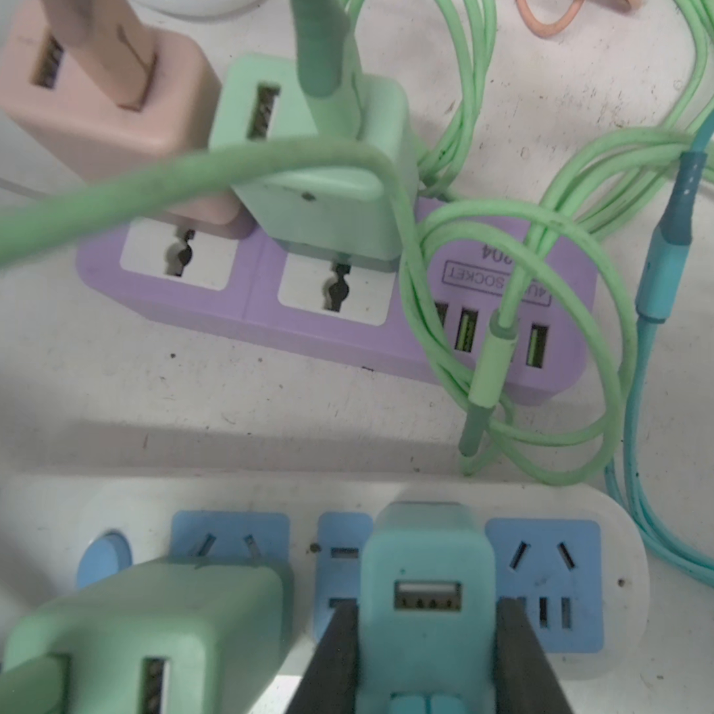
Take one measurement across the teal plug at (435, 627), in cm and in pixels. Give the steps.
Actual span ≈ 2.5 cm
Edges: (358, 627), (495, 627)
Span in the image = 495 - 358 = 137 px
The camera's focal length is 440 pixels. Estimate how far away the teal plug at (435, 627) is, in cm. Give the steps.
Distance = focal length × actual span / span in the image = 440 × 2.5 / 137 = 8.0 cm
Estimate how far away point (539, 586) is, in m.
0.120
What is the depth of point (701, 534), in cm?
15.3
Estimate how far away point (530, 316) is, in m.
0.131
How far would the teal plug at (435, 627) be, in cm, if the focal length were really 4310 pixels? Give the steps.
Distance = focal length × actual span / span in the image = 4310 × 2.5 / 137 = 78.6 cm
